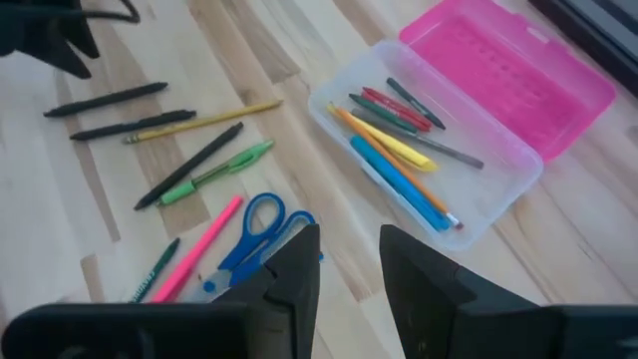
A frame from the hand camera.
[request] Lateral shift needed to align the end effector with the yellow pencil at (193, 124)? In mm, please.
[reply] 156 millimeters left
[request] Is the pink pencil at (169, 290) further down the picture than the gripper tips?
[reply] yes
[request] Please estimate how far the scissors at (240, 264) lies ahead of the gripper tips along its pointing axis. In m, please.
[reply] 0.168 meters
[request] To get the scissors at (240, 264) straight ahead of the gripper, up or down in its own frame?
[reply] down
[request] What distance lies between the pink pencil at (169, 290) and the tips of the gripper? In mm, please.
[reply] 260 millimeters
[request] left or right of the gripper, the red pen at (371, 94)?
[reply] right
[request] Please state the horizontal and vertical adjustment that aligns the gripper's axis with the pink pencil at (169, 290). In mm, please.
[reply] 152 millimeters left, 147 millimeters down
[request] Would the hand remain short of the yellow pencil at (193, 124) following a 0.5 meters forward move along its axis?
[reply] no
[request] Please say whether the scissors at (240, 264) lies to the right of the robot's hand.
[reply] no
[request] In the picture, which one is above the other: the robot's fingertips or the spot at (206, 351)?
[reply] the robot's fingertips
